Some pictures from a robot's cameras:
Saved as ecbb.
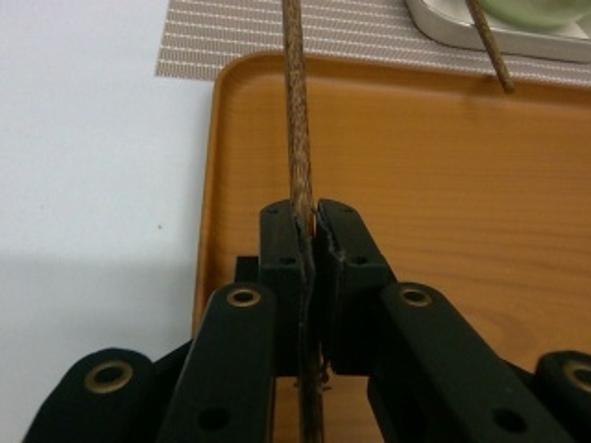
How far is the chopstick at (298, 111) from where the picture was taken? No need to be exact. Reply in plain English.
The chopstick at (298, 111) appears at a camera distance of 0.12 m.
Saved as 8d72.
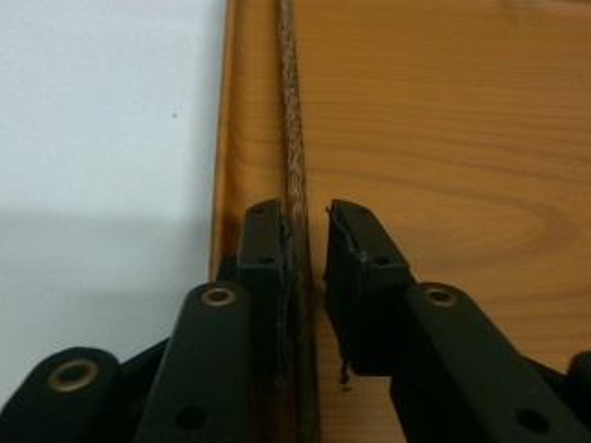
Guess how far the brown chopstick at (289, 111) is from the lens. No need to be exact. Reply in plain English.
Looking through the camera, the brown chopstick at (289, 111) is about 0.14 m away.
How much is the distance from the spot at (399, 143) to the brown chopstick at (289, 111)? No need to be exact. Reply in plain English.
From the spot at (399, 143) to the brown chopstick at (289, 111) it is 0.04 m.
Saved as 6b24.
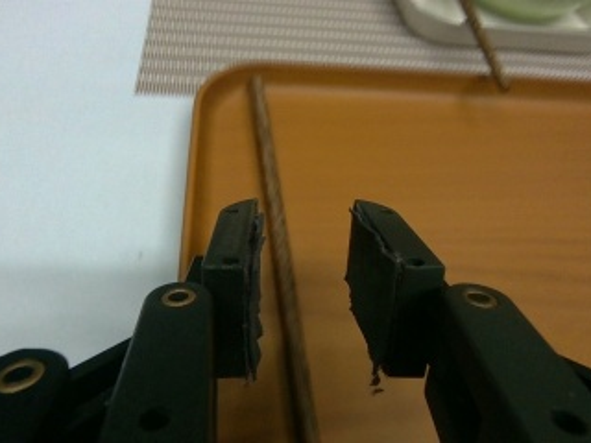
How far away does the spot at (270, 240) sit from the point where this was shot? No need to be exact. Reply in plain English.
The range from the camera to the spot at (270, 240) is 0.15 m.
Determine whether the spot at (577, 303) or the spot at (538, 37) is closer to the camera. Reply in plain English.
Between the spot at (577, 303) and the spot at (538, 37), the one that comes first in depth is the spot at (577, 303).
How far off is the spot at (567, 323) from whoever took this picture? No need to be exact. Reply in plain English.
The estimated depth of the spot at (567, 323) from the camera is 0.15 m.
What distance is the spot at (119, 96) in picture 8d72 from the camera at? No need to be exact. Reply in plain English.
Seen from the camera, the spot at (119, 96) in picture 8d72 lies at a depth of 0.14 m.
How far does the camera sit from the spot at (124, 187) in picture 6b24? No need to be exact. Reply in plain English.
The distance from the camera to the spot at (124, 187) in picture 6b24 comes out to 0.16 m.
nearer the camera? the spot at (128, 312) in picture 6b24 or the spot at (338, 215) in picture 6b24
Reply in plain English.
Comparing the spot at (128, 312) in picture 6b24 and the spot at (338, 215) in picture 6b24, the smaller distance from the camera belongs to the spot at (128, 312) in picture 6b24.
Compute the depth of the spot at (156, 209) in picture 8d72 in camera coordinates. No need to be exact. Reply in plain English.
The distance between the lens and the spot at (156, 209) in picture 8d72 is 0.12 m.
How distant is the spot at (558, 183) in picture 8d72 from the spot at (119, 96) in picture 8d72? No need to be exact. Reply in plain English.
The Euclidean distance from the spot at (119, 96) in picture 8d72 to the spot at (558, 183) in picture 8d72 measures 0.16 m.
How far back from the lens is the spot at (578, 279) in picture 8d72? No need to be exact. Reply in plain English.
The spot at (578, 279) in picture 8d72 sits 0.13 m from the camera.
